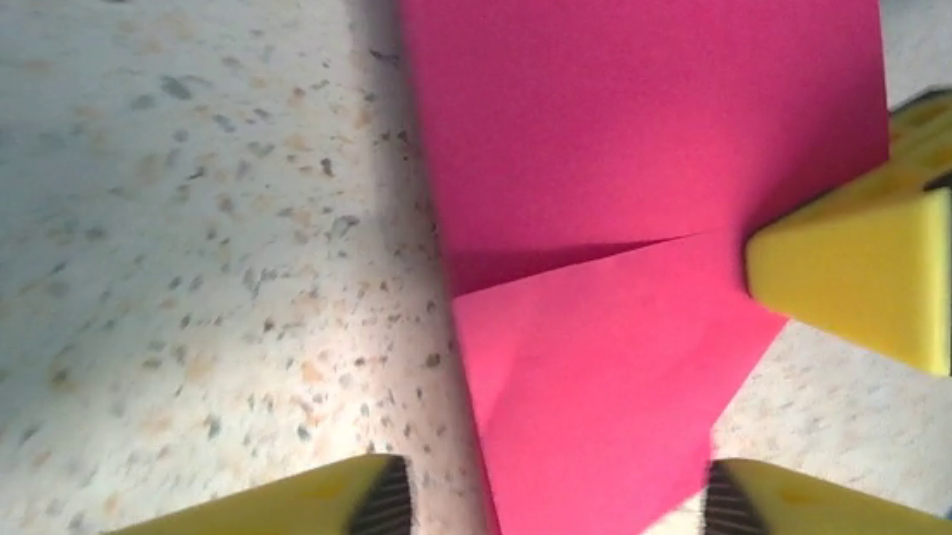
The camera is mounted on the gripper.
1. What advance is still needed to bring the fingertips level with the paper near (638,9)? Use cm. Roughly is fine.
The paper near (638,9): 7 cm.
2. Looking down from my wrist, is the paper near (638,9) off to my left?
No.
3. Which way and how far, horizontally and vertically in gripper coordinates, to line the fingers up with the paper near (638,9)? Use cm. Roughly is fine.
It's 1 cm to the right and 5 cm up.
